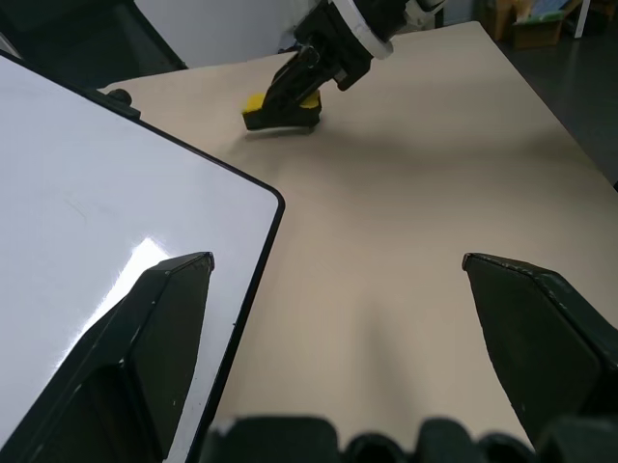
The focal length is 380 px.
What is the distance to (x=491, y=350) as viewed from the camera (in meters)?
0.089

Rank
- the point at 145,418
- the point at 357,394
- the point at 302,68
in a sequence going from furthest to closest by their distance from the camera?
the point at 302,68, the point at 357,394, the point at 145,418

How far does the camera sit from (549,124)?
0.295m

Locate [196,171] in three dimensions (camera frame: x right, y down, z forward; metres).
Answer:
(-0.062, -0.035, 0.209)

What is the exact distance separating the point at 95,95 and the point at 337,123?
0.223 metres

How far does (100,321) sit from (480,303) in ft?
0.280

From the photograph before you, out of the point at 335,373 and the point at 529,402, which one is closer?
the point at 529,402

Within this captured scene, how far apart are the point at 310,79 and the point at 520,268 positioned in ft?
0.888

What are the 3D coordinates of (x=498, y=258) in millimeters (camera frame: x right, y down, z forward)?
(45, 6, 89)

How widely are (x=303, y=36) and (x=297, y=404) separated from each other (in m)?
0.259

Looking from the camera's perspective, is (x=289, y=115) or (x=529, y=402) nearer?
(x=529, y=402)

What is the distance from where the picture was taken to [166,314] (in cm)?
7.0

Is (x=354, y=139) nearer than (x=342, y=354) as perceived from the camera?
No

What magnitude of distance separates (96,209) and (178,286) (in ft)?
0.365

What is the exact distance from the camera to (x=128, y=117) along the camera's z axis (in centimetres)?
20.2

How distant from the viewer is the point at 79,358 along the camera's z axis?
5.9cm

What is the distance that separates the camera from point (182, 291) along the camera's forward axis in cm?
7.9

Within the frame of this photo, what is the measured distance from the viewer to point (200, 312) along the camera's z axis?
0.090m

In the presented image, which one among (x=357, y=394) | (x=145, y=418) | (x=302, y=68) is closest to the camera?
(x=145, y=418)

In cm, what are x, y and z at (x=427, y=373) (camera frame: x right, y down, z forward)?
(5.2, 6.1, 16.4)

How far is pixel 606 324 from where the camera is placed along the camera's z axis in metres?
0.063

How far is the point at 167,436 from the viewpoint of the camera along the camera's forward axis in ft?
0.223
